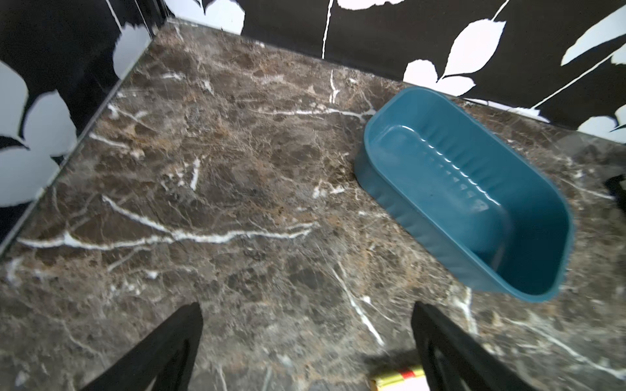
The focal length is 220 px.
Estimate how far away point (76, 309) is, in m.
0.19
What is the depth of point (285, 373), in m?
0.20
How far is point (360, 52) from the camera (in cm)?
39.7
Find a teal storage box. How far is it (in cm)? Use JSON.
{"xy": [472, 201], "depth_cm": 31.8}
